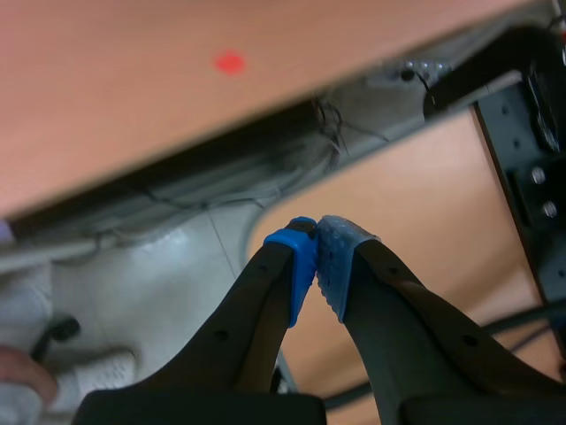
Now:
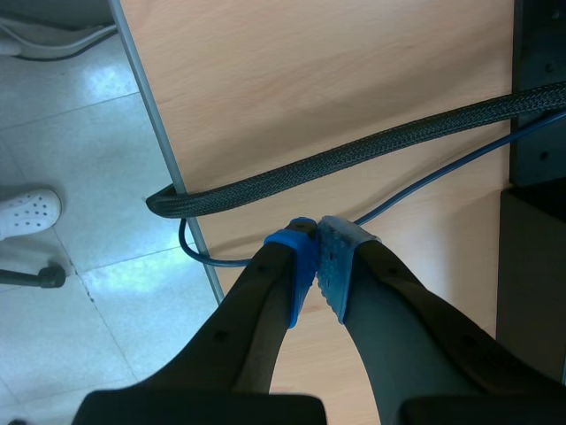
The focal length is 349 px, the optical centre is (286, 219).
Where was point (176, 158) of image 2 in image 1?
[290, 366]
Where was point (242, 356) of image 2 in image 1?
on the gripper
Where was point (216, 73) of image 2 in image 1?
[316, 305]
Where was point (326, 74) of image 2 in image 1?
hidden
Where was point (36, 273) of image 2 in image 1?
out of view
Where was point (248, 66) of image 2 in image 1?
hidden
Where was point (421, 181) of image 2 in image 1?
hidden
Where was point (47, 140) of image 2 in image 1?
[131, 304]
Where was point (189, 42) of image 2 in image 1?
hidden
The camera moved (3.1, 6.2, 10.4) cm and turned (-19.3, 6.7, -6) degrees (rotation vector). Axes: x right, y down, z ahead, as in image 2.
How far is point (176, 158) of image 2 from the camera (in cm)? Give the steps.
Same point in image 1: (290, 366)
Lens distortion: small
Without the rotation = (290, 366) rotated by (19.3, -6.7, 6) degrees = (242, 239)
Disparity in y = 239 − 158 = 81 px
Pixels from centre = 239 − 219 = 20 px
Depth = (focal length × move down − pixels from centre × move ahead) / disparity = (349 × 6.2 − 20 × 10.4) / 81 = (2163.8 − 208) / 81 = 1955.8 / 81 = 24.1 cm
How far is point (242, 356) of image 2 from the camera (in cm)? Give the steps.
Same point in image 1: it moves with the camera, so can't triangulate
Estimated depth ≈ 6.3 cm
